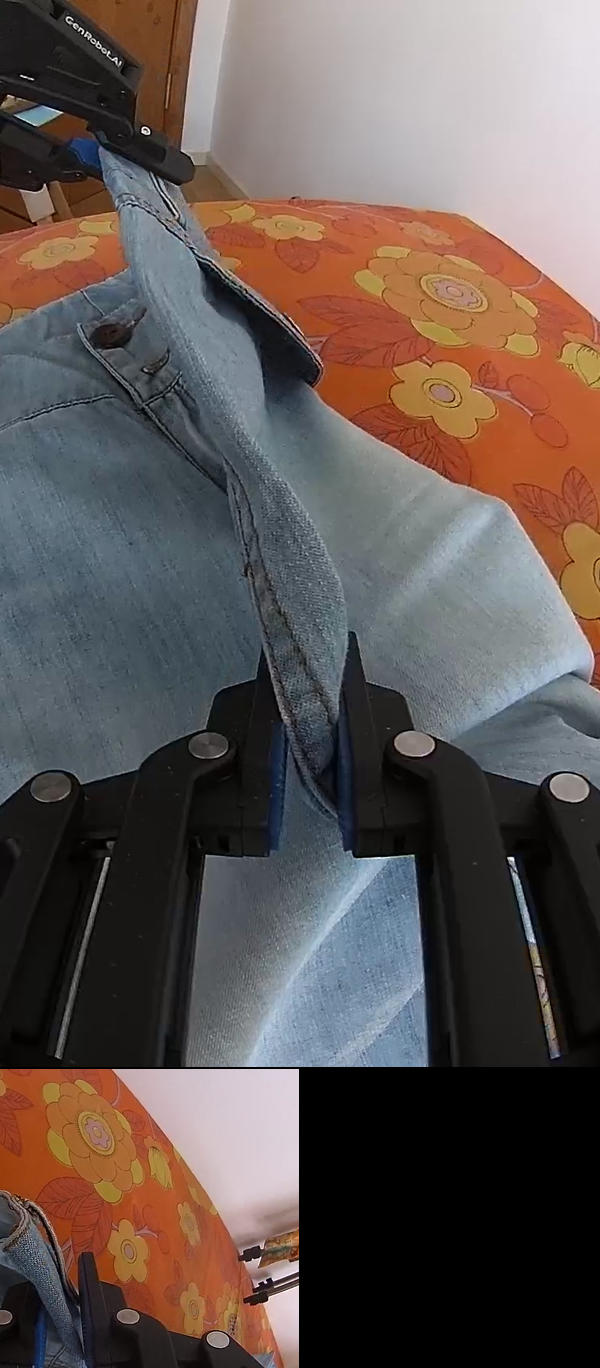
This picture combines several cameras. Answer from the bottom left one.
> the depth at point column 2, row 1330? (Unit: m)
It's 0.068 meters away.
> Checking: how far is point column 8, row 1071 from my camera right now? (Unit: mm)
Roughly 262 millimeters.
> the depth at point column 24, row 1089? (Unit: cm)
Approximately 27.2 centimeters.
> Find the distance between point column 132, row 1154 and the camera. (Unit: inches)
It's about 15.6 inches away.
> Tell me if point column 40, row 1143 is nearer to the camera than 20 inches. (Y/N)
Y.
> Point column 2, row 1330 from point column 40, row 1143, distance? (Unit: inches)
About 9.2 inches.
